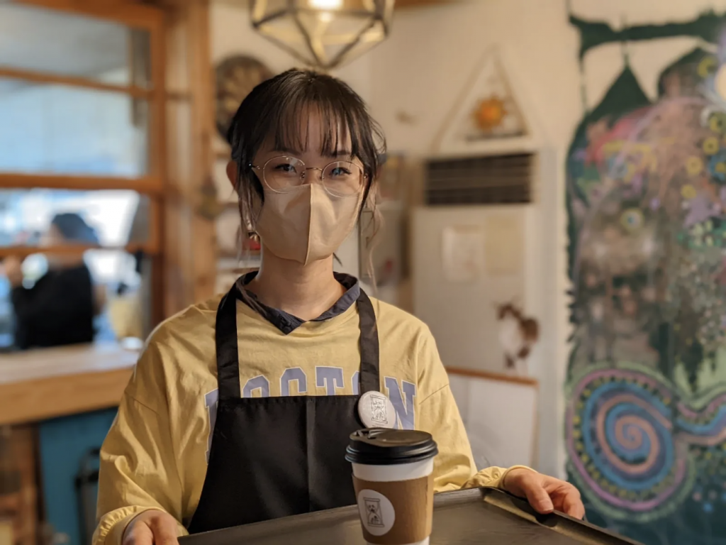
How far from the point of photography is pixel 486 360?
3150 millimetres

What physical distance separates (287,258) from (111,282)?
2.36m

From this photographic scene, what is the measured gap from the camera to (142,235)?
331cm

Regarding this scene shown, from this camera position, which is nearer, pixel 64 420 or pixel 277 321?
pixel 277 321

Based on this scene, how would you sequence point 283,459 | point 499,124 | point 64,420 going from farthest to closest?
point 499,124 > point 64,420 > point 283,459

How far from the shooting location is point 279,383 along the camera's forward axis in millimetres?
1079

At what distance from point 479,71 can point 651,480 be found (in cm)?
185

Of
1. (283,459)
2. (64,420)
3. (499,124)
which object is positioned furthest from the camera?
(499,124)

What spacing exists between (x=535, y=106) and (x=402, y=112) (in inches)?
28.6

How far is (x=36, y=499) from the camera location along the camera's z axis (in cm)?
260

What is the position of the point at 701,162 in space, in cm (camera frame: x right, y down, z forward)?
(124, -40, 267)

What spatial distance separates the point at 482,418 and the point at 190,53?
197cm

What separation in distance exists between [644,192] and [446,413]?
1.98m

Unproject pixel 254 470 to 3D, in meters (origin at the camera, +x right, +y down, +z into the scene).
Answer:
(-0.15, 0.28, 1.03)

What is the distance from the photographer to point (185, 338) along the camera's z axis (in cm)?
108

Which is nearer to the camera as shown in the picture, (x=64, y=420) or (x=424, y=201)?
(x=64, y=420)

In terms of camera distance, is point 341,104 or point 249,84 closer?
point 341,104

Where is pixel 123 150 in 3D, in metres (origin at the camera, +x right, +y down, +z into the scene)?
(-1.06, -0.54, 3.21)

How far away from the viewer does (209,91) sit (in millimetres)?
3174

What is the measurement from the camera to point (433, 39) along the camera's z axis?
344cm

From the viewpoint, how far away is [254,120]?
111 cm

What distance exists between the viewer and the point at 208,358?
3.52 ft

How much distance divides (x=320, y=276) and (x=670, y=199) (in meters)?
2.02
